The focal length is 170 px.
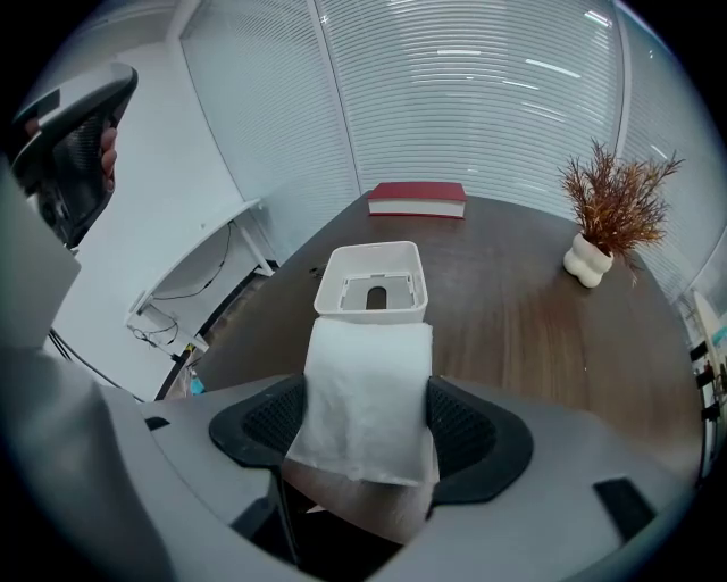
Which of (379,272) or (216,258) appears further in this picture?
(216,258)

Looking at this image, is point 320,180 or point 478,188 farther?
point 320,180

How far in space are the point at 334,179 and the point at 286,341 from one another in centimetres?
87.8

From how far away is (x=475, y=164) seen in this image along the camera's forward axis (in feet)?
1.647

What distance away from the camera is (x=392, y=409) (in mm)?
78

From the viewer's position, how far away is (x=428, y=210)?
17.21 inches

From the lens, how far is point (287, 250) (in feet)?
4.918

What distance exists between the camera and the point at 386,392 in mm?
81

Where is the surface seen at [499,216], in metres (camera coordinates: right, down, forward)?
(0.388, -0.220, 0.401)

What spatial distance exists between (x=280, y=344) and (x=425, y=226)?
0.414m

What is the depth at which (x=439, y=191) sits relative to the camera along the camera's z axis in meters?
0.433

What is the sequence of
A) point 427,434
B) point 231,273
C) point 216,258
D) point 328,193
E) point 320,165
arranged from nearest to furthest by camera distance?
1. point 427,434
2. point 320,165
3. point 328,193
4. point 216,258
5. point 231,273

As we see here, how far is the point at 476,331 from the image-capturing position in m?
0.210

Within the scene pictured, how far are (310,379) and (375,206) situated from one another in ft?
1.638

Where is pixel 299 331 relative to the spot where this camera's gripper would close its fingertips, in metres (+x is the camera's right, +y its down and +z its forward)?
(-0.100, 0.010, 0.156)

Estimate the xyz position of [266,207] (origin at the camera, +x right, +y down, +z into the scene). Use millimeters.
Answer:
(-785, -669, 1167)

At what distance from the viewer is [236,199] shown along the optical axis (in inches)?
45.02

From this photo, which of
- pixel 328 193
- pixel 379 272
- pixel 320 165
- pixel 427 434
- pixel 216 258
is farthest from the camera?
pixel 216 258

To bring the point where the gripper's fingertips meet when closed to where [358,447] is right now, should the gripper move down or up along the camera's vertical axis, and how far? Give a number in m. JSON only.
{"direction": "down", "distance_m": 0.027}

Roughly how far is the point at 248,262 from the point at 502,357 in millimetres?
1977

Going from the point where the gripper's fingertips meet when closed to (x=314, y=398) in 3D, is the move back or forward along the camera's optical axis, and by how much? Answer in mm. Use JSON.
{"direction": "back", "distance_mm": 22}

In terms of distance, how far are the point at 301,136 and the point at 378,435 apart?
1098 mm

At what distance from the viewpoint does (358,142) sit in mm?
619

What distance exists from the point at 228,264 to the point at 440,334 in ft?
5.974

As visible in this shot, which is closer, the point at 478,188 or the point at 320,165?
the point at 478,188

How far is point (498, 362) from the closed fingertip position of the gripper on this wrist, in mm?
190

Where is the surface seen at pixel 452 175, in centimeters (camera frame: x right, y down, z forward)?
(35.4, -47.5, 57.7)
